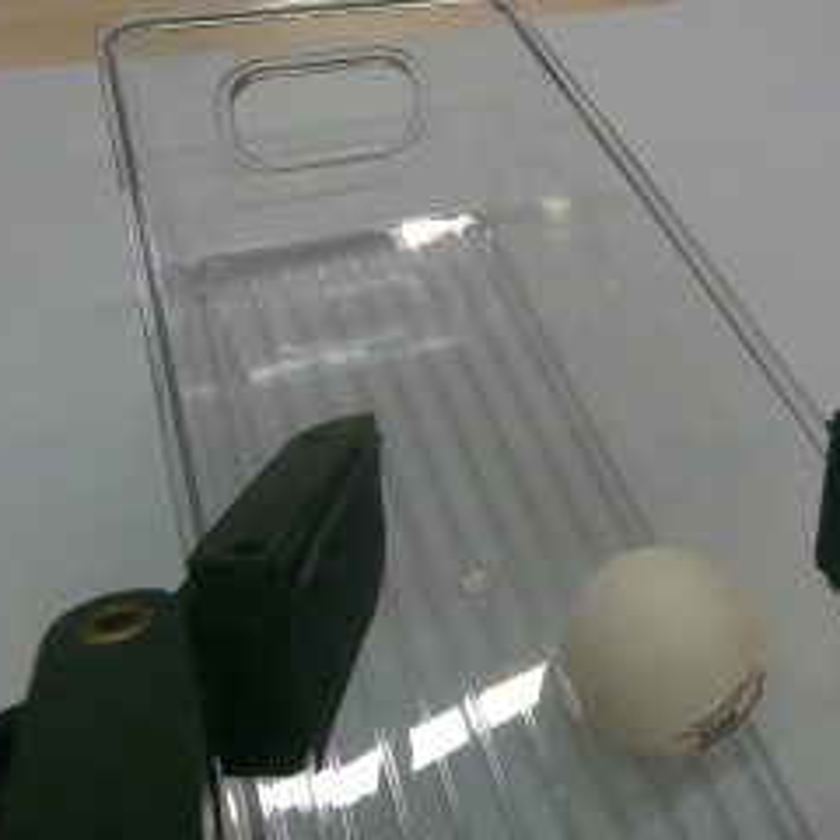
Tell me the move, in the camera's own directions (left/right, up/down, forward/back), that brings the white ball at [666, 656] to where the tray at [421, 260] is. In centimeters, please.
Answer:
left 5.9 / up 9.3 / forward 10.4
Does the white ball have a width below 5cm? Yes or no?
Answer:
yes
